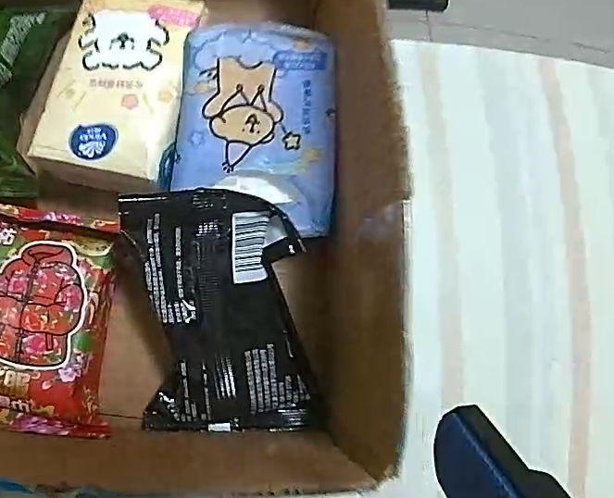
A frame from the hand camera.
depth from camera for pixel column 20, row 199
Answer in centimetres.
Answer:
26.0 cm
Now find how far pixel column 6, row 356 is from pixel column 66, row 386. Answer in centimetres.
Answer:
3.0 cm
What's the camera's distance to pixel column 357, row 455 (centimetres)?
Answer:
19.3 cm
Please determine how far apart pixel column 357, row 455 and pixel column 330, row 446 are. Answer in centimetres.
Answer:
2.5 cm
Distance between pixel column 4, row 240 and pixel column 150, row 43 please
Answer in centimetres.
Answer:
11.0 cm
